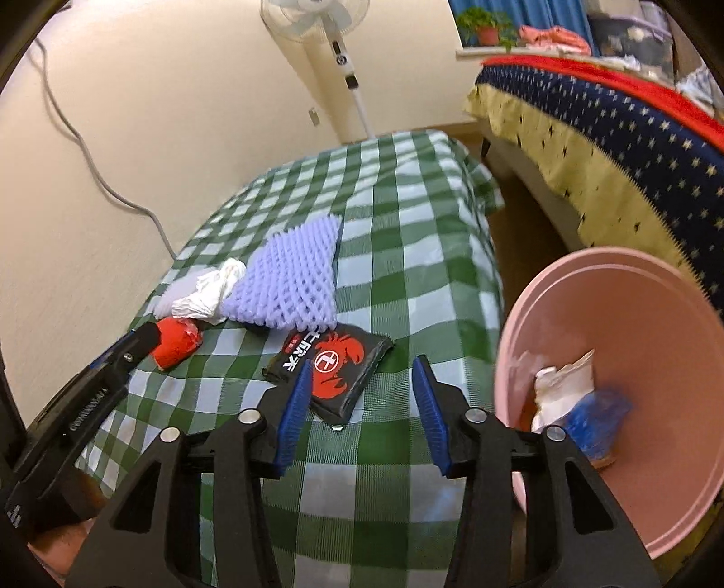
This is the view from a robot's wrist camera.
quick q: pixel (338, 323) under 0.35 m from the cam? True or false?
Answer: True
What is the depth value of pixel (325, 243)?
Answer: 0.249 m
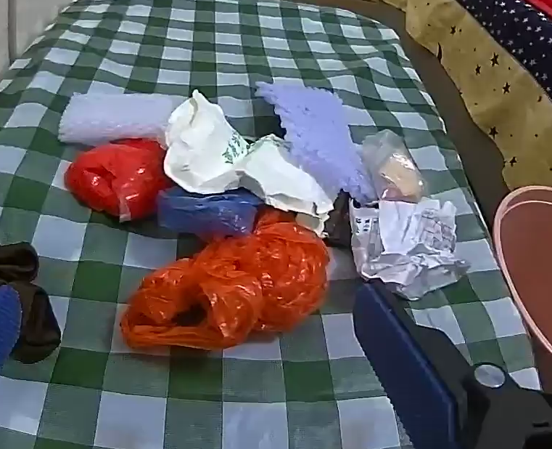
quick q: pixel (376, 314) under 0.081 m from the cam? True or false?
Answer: False
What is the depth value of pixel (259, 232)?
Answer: 0.244 m
